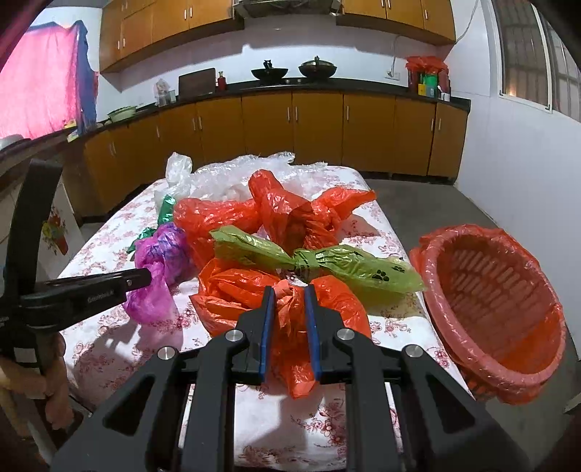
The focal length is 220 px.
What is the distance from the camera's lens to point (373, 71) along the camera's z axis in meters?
1.620

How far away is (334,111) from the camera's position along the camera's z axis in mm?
1445

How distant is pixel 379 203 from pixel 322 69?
3.733 feet

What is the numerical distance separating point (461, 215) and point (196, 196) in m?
1.681

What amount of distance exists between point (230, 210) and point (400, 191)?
5.387 feet

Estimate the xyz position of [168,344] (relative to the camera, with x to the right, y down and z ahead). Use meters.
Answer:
(-0.112, 0.099, 0.165)

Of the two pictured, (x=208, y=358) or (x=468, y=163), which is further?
(x=468, y=163)

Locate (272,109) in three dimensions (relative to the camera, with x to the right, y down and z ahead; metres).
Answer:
(-0.132, -0.927, 1.456)

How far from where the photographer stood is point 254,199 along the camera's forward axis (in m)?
0.256

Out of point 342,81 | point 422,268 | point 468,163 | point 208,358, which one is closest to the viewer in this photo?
point 208,358

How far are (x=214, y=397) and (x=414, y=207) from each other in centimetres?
159.5

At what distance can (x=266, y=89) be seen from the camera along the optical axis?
136.6 cm

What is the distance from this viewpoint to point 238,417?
11.7 cm

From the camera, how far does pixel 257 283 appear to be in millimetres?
134

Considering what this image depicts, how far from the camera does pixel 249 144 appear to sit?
1.614 meters

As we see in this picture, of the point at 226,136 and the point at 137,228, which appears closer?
the point at 137,228

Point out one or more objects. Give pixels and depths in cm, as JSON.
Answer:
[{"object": "knotted orange bag", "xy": [286, 301], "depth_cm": 11.6}]

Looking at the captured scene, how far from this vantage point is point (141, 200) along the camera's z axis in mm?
444
